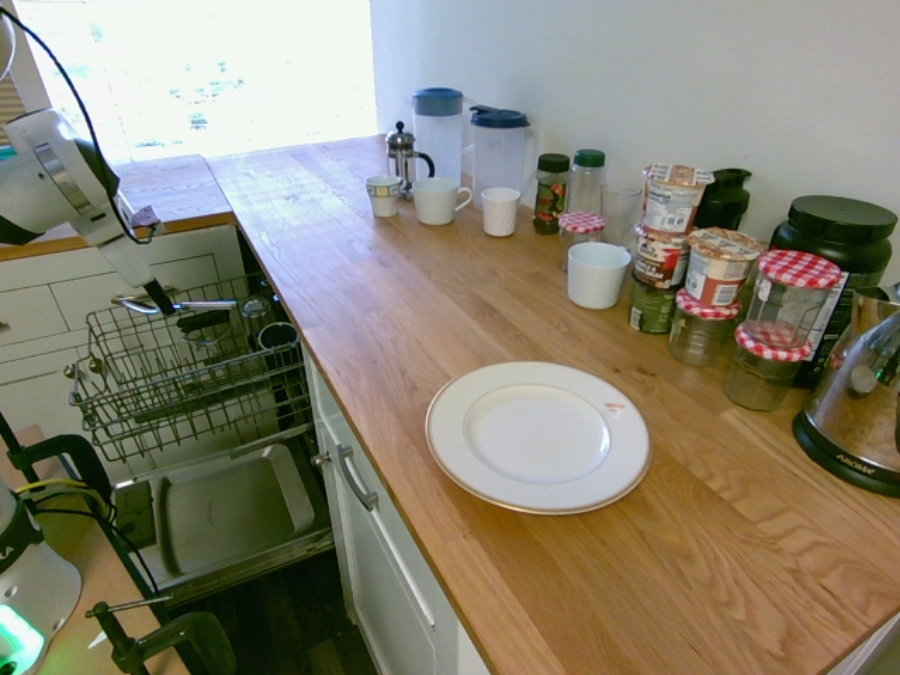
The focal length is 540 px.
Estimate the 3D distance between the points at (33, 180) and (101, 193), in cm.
7.5
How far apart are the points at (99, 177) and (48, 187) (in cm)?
5.9
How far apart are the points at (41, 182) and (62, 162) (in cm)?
3.6
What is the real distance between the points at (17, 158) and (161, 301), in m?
0.31
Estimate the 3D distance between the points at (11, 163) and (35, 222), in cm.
7.5
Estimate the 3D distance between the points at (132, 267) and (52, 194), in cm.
14.8
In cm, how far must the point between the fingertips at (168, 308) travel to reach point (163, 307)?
1.4
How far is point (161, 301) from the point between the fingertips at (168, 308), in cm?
2.5
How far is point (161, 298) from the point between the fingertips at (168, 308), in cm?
3.0
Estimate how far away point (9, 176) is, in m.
0.68
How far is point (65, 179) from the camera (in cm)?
70.5
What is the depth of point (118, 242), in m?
0.81
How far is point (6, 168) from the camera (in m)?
0.69
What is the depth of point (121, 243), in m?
0.81
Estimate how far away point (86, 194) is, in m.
0.73
